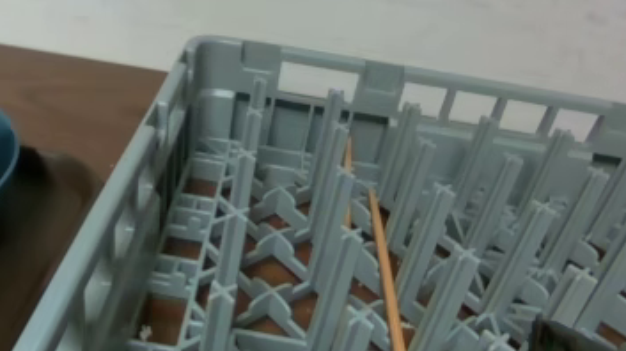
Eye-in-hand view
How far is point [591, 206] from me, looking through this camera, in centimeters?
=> Roughly 41.6 cm from the viewpoint.
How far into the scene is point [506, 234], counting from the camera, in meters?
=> Its depth is about 0.425 m.
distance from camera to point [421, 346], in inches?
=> Point [421, 346] sits about 11.8 in away.
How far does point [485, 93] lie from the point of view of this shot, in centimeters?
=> The camera is 43.4 cm from point [485, 93].
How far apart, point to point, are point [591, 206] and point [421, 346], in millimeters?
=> Roughly 187 mm.
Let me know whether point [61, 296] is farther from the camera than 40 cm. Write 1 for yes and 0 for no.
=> 0
